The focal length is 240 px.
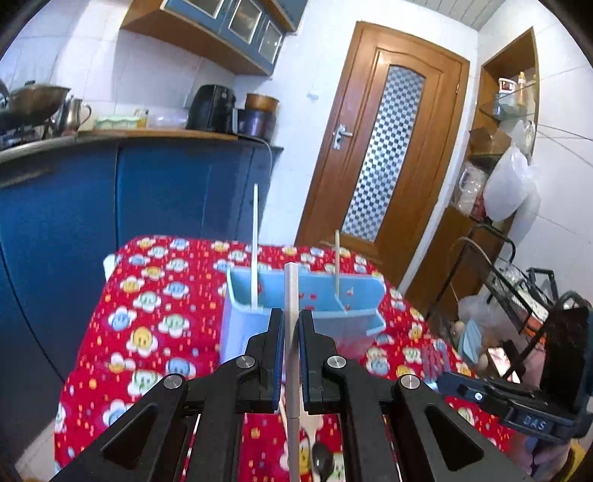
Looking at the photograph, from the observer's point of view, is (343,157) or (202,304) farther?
(343,157)

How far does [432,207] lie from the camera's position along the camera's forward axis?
141.6 centimetres

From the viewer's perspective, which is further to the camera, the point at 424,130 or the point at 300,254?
the point at 424,130

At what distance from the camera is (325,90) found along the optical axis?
1.37m

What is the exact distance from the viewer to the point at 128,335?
212 mm

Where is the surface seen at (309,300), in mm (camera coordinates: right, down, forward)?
(15, 70, 271)

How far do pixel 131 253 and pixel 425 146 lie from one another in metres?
1.64

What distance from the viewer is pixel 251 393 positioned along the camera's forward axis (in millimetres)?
66

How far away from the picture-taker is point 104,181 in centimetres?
45.3

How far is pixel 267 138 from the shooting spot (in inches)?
56.74

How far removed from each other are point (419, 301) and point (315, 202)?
0.97 m

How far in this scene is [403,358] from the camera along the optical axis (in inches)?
11.75

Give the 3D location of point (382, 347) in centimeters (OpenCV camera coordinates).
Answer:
(14.1, 17.1, 33.8)

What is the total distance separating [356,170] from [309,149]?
34.9cm

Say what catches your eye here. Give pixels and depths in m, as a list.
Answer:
- desk (145, 309): 0.258 m
- blue utensil box (238, 329): 0.188 m
- pale chopstick (291, 295): 0.125 m

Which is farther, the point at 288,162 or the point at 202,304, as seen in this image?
the point at 288,162

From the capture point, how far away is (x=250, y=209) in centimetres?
151.0

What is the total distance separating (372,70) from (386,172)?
0.74 meters
